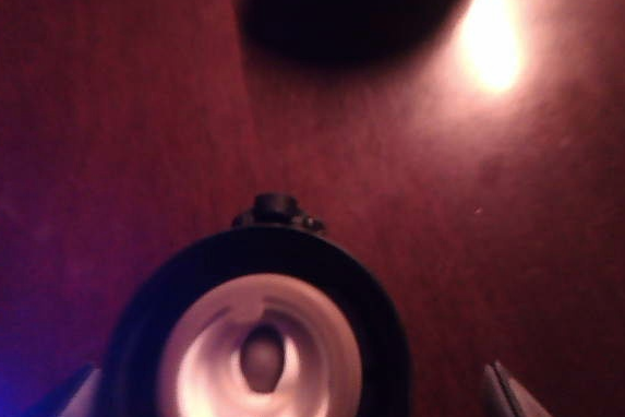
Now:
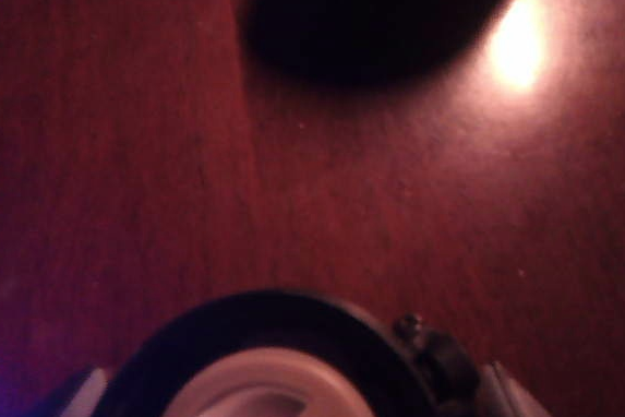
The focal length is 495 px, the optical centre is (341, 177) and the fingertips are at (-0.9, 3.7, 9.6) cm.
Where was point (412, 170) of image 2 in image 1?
[388, 132]
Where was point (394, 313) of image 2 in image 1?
[372, 245]
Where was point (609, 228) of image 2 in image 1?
[551, 174]
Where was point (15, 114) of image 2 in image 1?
[46, 92]
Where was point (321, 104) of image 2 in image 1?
[309, 79]
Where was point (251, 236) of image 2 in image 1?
[252, 186]
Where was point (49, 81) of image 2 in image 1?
[75, 65]
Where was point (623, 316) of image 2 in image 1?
[563, 244]
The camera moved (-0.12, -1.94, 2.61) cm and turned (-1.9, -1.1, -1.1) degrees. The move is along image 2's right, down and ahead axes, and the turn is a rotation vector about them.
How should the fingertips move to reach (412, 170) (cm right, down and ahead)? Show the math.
In image 1: (388, 132)
Lens distortion: small
Corrected for the turn = (388, 132) rotated by (1.9, 1.1, 1.1) degrees = (399, 116)
Disparity in y = 116 − 170 = -54 px
Pixels from centre = 116 − 177 = -61 px
Depth = (focal length × move down − pixels from centre × move ahead) / disparity = (495 × (-1.94) − (-61) × 2.61) / (-54) = (-960.3 − (-159.21)) / (-54) = -801.09 / (-54) = 14.8 cm
Right of the camera = (x − centre x) × depth / focal length = (412 − 341) × 14.8 / 495 = 2.1 cm
Down from the camera = (y − centre y) × depth / focal length = (170 − 177) × 14.8 / 495 = -0.2 cm
From the fingertips = (right, down, depth) − fingertips = (2.1, -0.2, 14.8) − (-0.9, 3.7, 9.6) = (3.0, -3.9, 5.2) cm
Between the fingers? no
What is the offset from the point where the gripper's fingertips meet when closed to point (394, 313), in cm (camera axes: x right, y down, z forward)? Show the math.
In image 1: (372, 245)
Lens distortion: small
Corrected for the turn = (372, 245) rotated by (1.9, 1.1, 1.1) degrees = (380, 229)
Disparity in y = 229 − 313 = -84 px
Pixels from centre = 229 − 177 = 52 px
Depth = (focal length × move down − pixels from centre × move ahead) / disparity = (495 × (-1.94) − 52 × 2.61) / (-84) = (-960.3 − 135.72) / (-84) = -1096.02 / (-84) = 13.0 cm
Right of the camera = (x − centre x) × depth / focal length = (394 − 341) × 13.0 / 495 = 1.4 cm
Down from the camera = (y − centre y) × depth / focal length = (313 − 177) × 13.0 / 495 = 3.6 cm
From the fingertips = (right, down, depth) − fingertips = (1.4, 3.6, 13.0) − (-0.9, 3.7, 9.6) = (2.3, -0.1, 3.4) cm
Between the fingers? no
